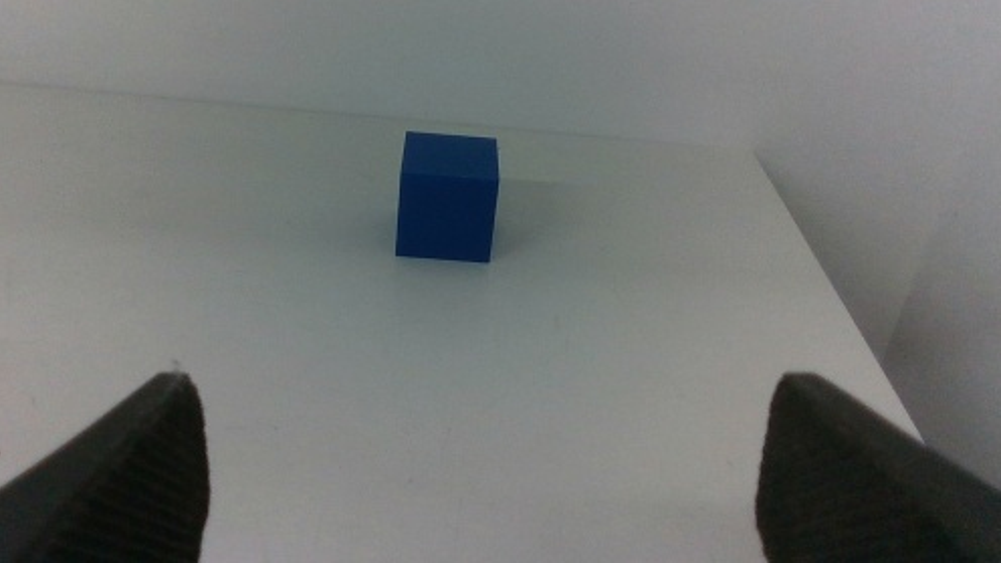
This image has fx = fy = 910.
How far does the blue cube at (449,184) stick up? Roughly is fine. 54 mm
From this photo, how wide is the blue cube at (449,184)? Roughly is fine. 50 mm
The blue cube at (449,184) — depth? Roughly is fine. 463 mm
